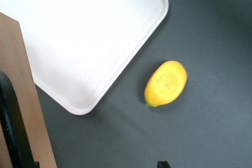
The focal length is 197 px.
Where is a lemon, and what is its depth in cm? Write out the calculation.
Pixel: (166, 82)
Opposite edges: (146, 104), (183, 67)
Size in the image = √((183 - 146)² + (104 - 67)²) = 52 px
Actual size ≈ 8.4 cm
Depth = focal length × actual size / size in the image = 197 × 8.4 / 52 = 31.8 cm
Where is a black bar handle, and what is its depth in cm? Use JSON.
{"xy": [7, 127], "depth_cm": 10.7}
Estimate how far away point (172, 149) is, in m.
0.365
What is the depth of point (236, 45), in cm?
33.3
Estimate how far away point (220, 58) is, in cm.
33.8
